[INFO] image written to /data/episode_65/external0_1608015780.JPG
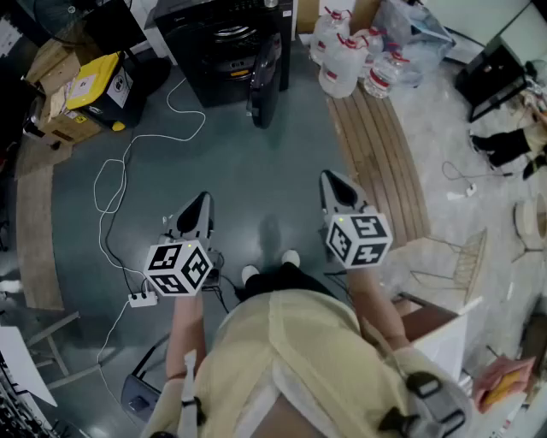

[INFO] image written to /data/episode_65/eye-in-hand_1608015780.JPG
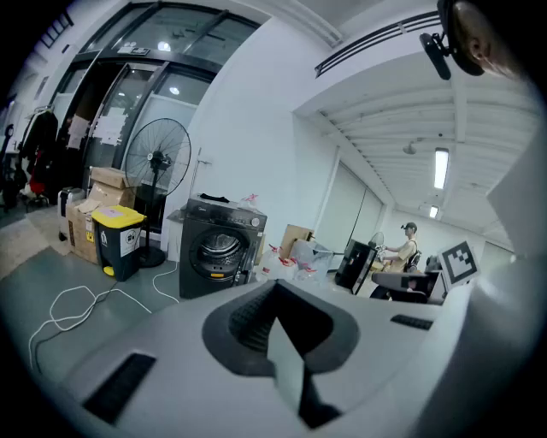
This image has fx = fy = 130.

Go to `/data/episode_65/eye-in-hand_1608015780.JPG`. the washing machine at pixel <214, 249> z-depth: 1.34 m
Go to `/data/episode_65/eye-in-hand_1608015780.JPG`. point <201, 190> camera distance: 1.37 m
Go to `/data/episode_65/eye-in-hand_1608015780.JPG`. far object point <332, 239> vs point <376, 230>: Point <376, 230>
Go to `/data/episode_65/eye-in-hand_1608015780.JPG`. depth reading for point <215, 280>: 0.97 m
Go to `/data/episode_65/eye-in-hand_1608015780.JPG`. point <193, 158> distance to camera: 1.24 m
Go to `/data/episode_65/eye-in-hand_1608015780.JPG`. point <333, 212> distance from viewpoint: 2.69 m
